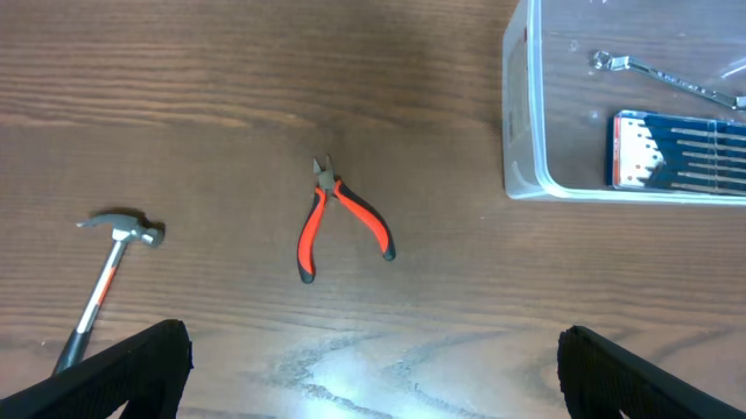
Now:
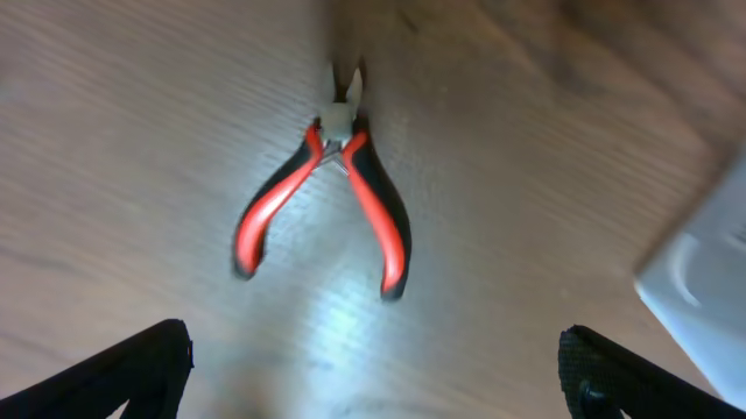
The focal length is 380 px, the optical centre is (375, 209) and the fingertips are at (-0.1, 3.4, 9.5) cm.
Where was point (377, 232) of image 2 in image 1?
[366, 224]
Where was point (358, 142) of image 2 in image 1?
[339, 183]
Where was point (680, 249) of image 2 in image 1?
[512, 167]
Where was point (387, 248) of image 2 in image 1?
[375, 231]
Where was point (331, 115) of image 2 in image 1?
[322, 178]
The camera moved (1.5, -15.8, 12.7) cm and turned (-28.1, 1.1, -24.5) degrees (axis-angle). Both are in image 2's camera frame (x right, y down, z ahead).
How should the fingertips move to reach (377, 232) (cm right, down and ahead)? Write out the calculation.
Same point in image 1: (366, 224)
Lens distortion: small
With the camera's turn undone = (366, 224) rotated by (28.1, -1.1, 24.5) degrees = (394, 24)
Parallax in y = 24 - 232 = -208 px
Pixels from centre = 24 - 209 = -185 px
Depth = (focal length * move down - pixels from centre * move ahead) / parallax = (380 * (-15.8) - (-185) * 12.7) / (-208) = (-6004 - (-2349.5)) / (-208) = -3654.5 / (-208) = 17.6 cm
Right of the camera = (x - centre x) * depth / focal length = (377 - 375) * 17.6 / 380 = 0.1 cm
Down from the camera = (y - centre y) * depth / focal length = (232 - 209) * 17.6 / 380 = 1.1 cm
From the fingertips = (right, down, depth) - fingertips = (0.1, 1.1, 17.6) - (-0.1, 3.4, 9.5) = (0.2, -2.3, 8.1) cm
Would the fingertips close on that exact spot? no
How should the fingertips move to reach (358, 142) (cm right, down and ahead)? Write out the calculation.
Same point in image 1: (339, 183)
Lens distortion: small
With the camera's turn undone = (339, 183) rotated by (28.1, -1.1, 24.5) degrees = (386, -40)
Parallax in y = -40 - 142 = -182 px
Pixels from centre = -40 - 209 = -249 px
Depth = (focal length * move down - pixels from centre * move ahead) / parallax = (380 * (-15.8) - (-249) * 12.7) / (-182) = (-6004 - (-3162.3)) / (-182) = -2841.7 / (-182) = 15.6 cm
Right of the camera = (x - centre x) * depth / focal length = (358 - 375) * 15.6 / 380 = -0.7 cm
Down from the camera = (y - centre y) * depth / focal length = (142 - 209) * 15.6 / 380 = -2.8 cm
From the fingertips = (right, down, depth) - fingertips = (-0.7, -2.8, 15.6) - (-0.1, 3.4, 9.5) = (-0.6, -6.2, 6.1) cm
Would the fingertips close on that exact spot? no
